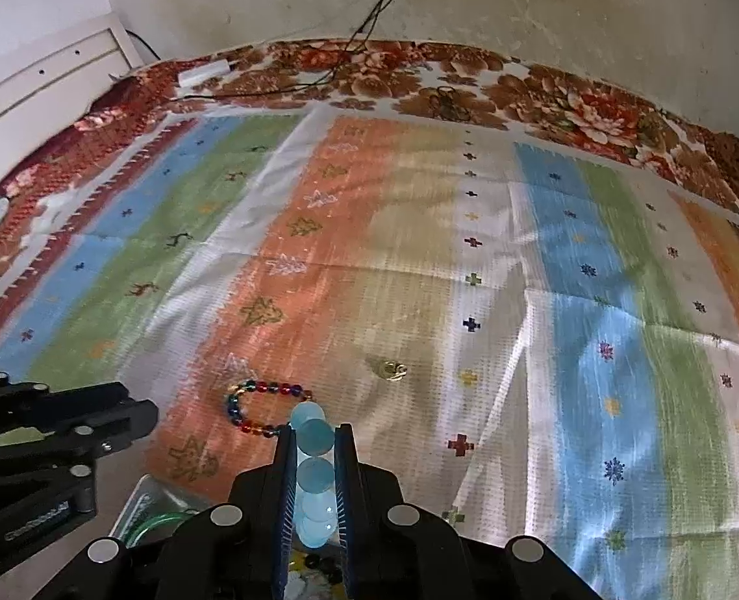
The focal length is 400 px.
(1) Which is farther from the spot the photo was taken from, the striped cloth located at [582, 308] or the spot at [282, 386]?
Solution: The striped cloth located at [582, 308]
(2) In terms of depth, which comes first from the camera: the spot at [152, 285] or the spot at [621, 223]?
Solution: The spot at [152, 285]
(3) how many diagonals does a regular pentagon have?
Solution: A regular pentagon has five diagonals.
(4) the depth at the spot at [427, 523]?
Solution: 3 inches
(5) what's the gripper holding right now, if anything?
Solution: light blue beaded bracelet
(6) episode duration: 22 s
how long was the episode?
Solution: 22 s
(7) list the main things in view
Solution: striped cloth, floral fabric, beaded bracelets, small gold item, clear container, cables, black gripper
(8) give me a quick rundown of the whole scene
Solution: A black gripper is over a colorful striped cloth, with light blue beads between its jaws. A multicolored bead bracelet and a small gold-colored item lie on the cloth, and a clear container is partly visible below. Floral fabric and some dark cables are at the back, near a pale wall.
